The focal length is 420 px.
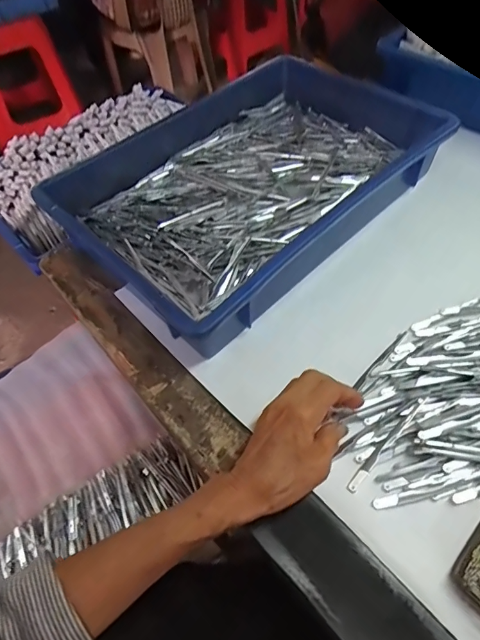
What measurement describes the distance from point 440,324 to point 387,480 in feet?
0.562

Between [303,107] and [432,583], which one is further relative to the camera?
[303,107]

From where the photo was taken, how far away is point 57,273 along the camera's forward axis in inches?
19.28

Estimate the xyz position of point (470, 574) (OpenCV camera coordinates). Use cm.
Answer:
(16.2, 17.9, 29.8)

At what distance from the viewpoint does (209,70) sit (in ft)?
5.945

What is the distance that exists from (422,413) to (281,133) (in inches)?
17.63

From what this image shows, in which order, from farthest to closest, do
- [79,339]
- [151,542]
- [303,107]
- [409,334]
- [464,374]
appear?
[303,107] → [79,339] → [409,334] → [464,374] → [151,542]

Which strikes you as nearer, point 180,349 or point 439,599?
point 439,599

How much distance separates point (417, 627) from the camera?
0.276 m

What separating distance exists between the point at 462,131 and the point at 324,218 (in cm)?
35.7

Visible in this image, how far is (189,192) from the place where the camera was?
54.0 cm

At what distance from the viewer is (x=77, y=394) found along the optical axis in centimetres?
56.3

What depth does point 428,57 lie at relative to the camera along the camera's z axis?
614 millimetres

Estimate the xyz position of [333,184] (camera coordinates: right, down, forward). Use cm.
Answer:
(11.7, -16.9, 52.8)

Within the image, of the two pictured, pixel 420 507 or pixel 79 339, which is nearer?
pixel 420 507

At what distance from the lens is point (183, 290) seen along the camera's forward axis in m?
0.450

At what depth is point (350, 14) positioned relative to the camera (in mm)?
1025

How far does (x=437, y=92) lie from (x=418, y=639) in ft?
2.204

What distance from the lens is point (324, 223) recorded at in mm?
413

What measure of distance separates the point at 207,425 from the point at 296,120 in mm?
480

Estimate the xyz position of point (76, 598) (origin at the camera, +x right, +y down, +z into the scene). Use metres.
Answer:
(-0.103, 0.176, 0.267)

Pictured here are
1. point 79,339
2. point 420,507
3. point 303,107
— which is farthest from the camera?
point 303,107

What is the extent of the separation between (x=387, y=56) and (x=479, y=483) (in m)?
0.603
